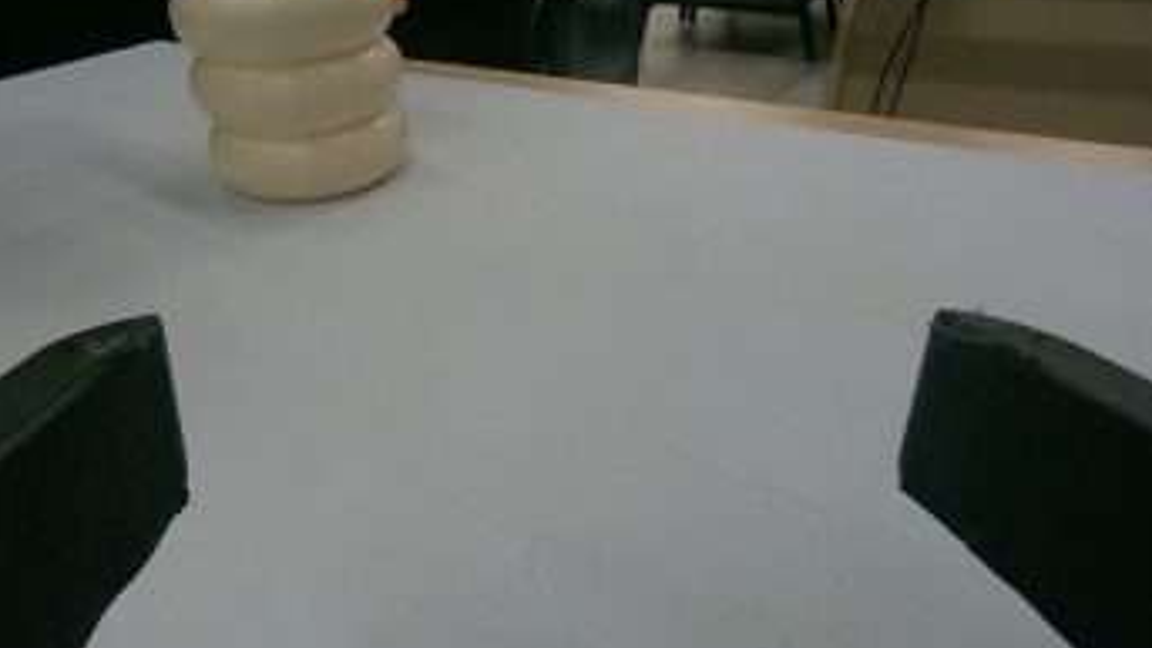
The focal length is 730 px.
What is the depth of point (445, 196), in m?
0.36
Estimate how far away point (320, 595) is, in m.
0.17
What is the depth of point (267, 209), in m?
0.35
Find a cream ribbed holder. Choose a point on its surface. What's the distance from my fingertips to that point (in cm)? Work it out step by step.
Where the fingertips would meet: at (546, 394), depth ≈ 11.2 cm
Cream ribbed holder: at (290, 78), depth ≈ 32.1 cm
Ahead = object depth - fingertip depth = 32.1 - 11.2 = 20.9 cm
Right of the fingertips ≈ -9.6 cm
Down from the fingertips ≈ -12.7 cm
Total distance = √(ahead² + right² + down²) = √(20.9² + (-9.6)² + (-12.7)²) = 26.3 cm
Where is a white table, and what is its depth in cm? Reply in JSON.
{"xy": [586, 287], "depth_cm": 27.9}
